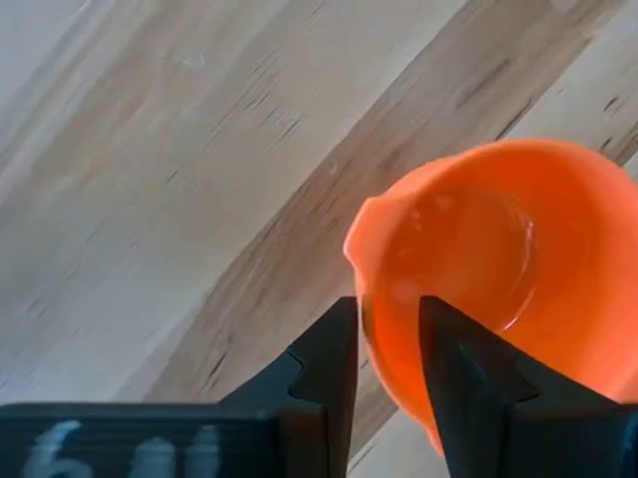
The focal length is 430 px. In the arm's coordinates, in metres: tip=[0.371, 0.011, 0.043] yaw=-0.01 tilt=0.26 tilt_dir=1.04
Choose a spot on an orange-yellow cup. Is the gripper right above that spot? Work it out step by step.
Orange-yellow cup: at (512, 231)
Spot straight below the gripper: (391, 314)
Error right in the image ≈ 0.054 m
Error up in the image ≈ 0.017 m
Image right, in the arm's axes = (cos(yaw), sin(yaw)) = (cos(-0.01), sin(-0.01)) = (1.000, -0.010)
Image up, in the arm's axes = (-sin(yaw), cos(yaw)) = (0.010, 1.000)
Move = error right * image right + error up * image up = 0.054 * (1.000, -0.010) + 0.017 * (0.010, 1.000) = (0.054, 0.016) m
Goal = tip + move = (0.371, 0.011) + (0.054, 0.016) = (0.425, 0.027) m
Distance to move = sqrt(0.054^2 + 0.016^2) = 0.056 m
Lined up (within 0.02 m)? 0.056 >= 0.02, so no
